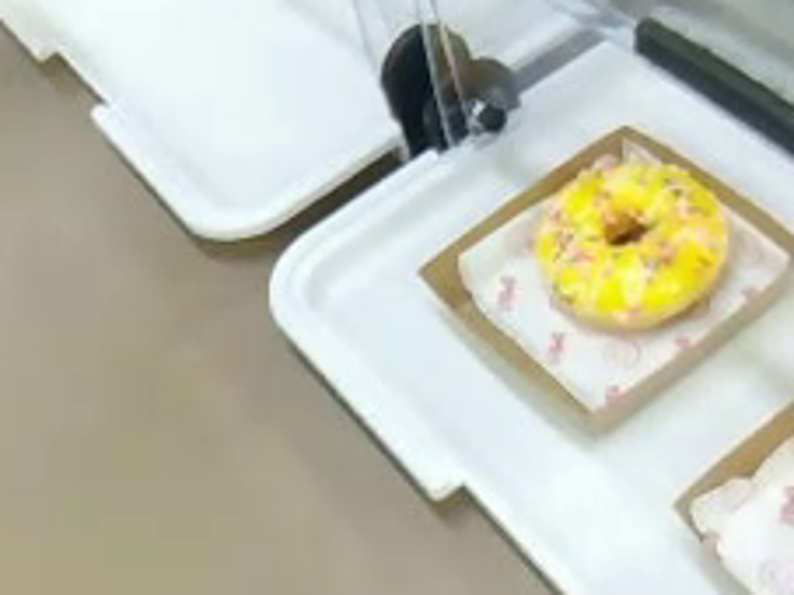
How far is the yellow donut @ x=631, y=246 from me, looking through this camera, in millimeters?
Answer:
584 mm
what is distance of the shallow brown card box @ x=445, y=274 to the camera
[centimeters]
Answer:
61.7 cm
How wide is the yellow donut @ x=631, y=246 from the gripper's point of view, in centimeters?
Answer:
9.5 cm
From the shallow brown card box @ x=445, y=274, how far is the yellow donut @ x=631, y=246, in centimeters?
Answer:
9.3 cm
